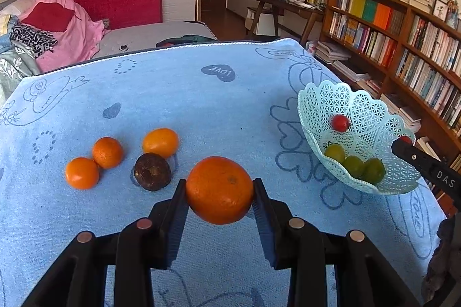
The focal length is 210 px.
Suppose a depth sensor read the green fruit at [351, 163] as exactly as far away as the large orange at [219, 189], and the reading for the large orange at [219, 189] was accurate. Was the reading for the green fruit at [351, 163] too low or too high? Answer: too low
If the green fruit at [351, 163] and the dark brown fruit at [150, 169] traded places in a tray, with the dark brown fruit at [150, 169] moving to where the green fruit at [351, 163] is, which way in the image would the dark brown fruit at [150, 169] move, right or left? Answer: right
In a nearest-first ordering of the dark brown fruit at [150, 169] and the large orange at [219, 189] by distance from the camera, would placing the large orange at [219, 189] second be correct or wrong? Answer: wrong
In image terms, which way, right or left, should the gripper shift to go from the dark brown fruit at [150, 169] over to the green fruit at [351, 163]? Answer: right
